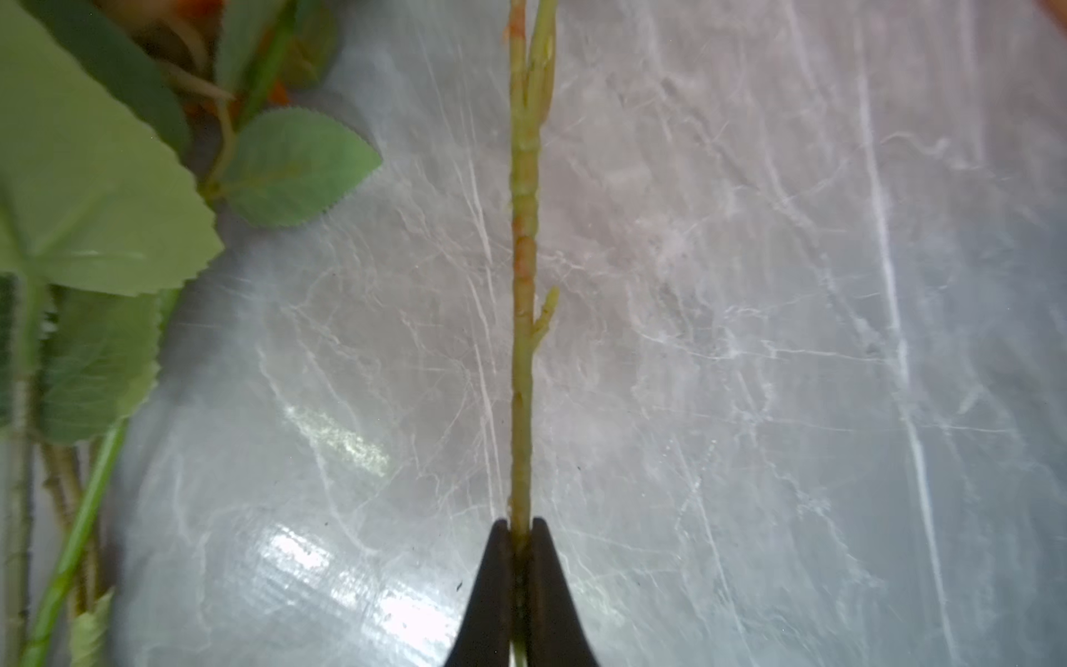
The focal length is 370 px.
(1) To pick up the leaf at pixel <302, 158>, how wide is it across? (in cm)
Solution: 4.3 cm.
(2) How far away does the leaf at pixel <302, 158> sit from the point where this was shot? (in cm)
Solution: 12.5 cm.
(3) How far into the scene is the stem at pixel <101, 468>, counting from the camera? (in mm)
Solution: 112 mm.
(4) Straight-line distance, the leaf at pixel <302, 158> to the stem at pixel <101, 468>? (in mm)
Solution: 107 mm.
